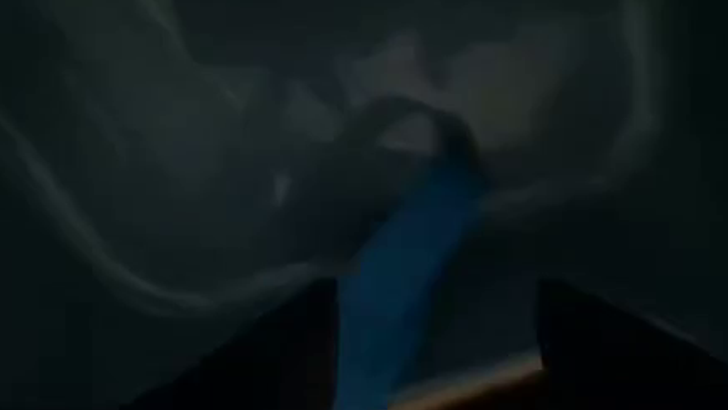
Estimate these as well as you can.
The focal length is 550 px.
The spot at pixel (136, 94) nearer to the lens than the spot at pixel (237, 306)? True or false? true
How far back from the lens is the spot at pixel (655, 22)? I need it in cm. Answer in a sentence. It's 13.8 cm away.
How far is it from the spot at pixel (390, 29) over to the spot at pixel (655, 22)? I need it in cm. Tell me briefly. Straight line: 6.9 cm.
